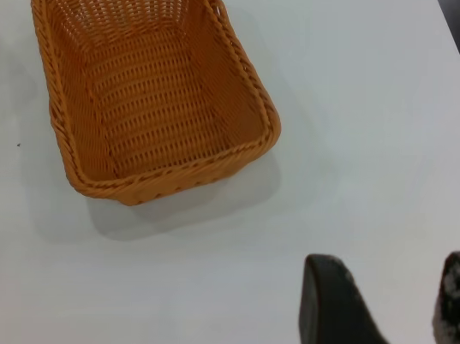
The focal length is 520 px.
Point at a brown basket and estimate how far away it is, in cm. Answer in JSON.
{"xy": [162, 106], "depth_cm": 57.9}
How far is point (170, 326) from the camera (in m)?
0.457
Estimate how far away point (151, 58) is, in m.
0.618
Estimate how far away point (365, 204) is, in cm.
51.4
